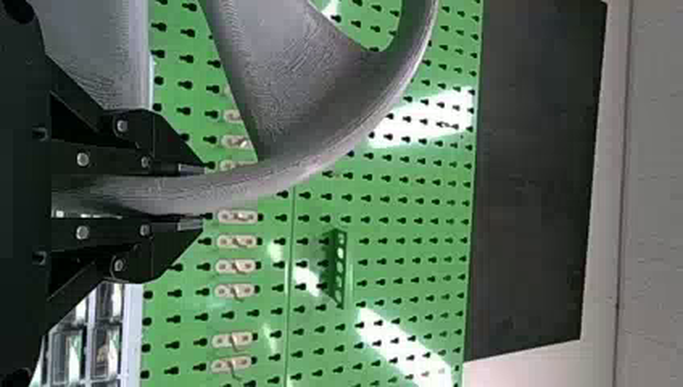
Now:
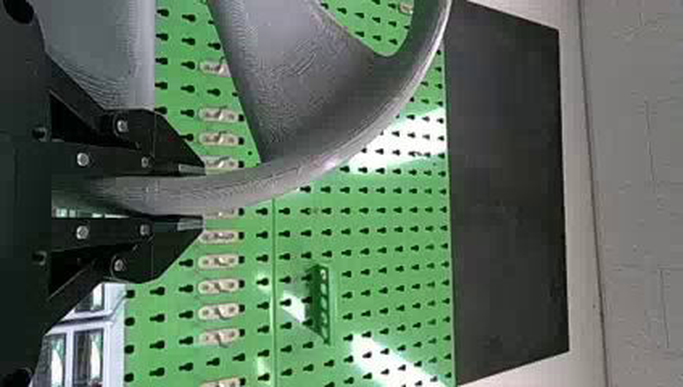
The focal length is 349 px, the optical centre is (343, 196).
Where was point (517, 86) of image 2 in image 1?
[556, 61]
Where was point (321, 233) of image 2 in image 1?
[341, 198]
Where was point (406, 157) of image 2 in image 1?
[434, 127]
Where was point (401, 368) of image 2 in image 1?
[411, 339]
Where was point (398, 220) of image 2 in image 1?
[420, 191]
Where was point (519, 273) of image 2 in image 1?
[537, 256]
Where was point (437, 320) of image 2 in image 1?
[451, 294]
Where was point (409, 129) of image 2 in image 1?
[439, 98]
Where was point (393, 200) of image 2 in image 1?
[417, 171]
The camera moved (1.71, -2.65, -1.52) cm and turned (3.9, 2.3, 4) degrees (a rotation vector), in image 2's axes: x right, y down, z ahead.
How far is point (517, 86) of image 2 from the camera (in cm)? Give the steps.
In image 1: (556, 61)
Lens distortion: small
With the camera's turn undone = (556, 61) rotated by (-3.9, -2.3, -4) degrees = (524, 77)
Disparity in y = 77 - 86 = -9 px, too small to triangulate
Depth by eye: about 118.7 cm
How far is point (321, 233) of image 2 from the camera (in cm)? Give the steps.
In image 1: (341, 198)
Lens distortion: small
With the camera's turn undone = (341, 198) rotated by (-3.9, -2.3, -4) degrees = (328, 222)
Disparity in y = 222 - 233 = -11 px
Pixels from centre = 222 - 196 = 26 px
Depth = (focal length * move down - pixels from centre * move ahead) / disparity = (349 * (-2.65) - 26 * (-1.52)) / (-11) = (-924.85 - (-39.52)) / (-11) = -885.33 / (-11) = 80.5 cm
